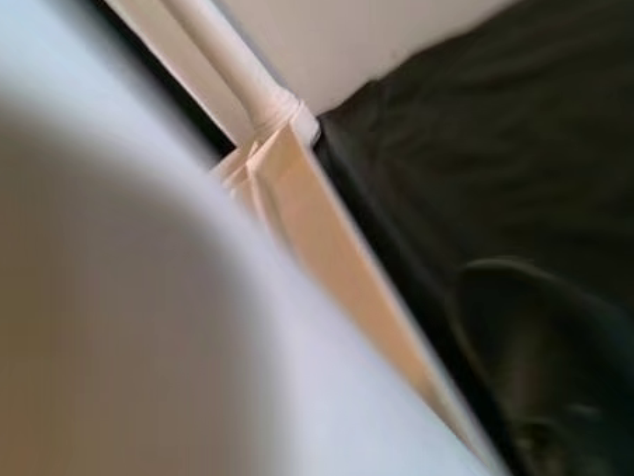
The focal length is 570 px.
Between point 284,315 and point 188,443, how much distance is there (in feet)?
0.09

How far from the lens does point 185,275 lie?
79 millimetres

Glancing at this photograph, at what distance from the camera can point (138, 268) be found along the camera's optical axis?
0.245ft

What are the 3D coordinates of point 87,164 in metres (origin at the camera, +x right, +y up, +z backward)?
(-0.031, 0.010, -0.075)

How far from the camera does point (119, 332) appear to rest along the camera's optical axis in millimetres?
71

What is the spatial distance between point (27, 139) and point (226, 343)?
0.126 ft

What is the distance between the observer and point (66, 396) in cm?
6.5

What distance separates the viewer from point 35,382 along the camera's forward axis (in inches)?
2.55

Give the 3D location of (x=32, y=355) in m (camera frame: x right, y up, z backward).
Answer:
(-0.034, -0.014, -0.065)

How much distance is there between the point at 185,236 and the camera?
81 millimetres

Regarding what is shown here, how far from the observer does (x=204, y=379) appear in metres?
0.07

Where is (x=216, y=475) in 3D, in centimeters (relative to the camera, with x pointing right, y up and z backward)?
(-1.3, -3.0, -7.2)

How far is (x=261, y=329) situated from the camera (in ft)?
0.28

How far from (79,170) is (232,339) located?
31 millimetres

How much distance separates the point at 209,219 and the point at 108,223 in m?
0.02

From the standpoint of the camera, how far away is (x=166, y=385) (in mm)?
72
